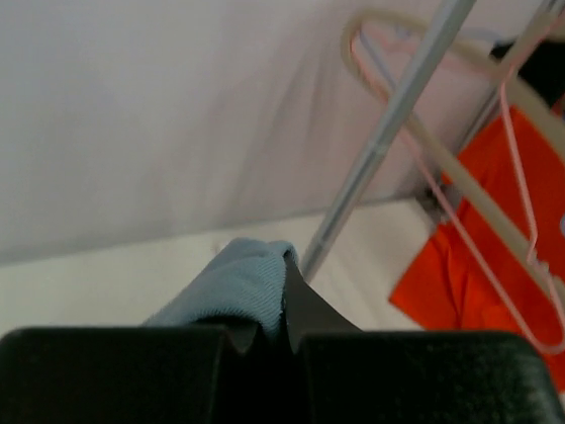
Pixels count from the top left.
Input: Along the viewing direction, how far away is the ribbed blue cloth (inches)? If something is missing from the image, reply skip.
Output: Close to 4.0 inches.
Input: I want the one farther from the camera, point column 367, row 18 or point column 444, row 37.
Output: That would be point column 367, row 18.
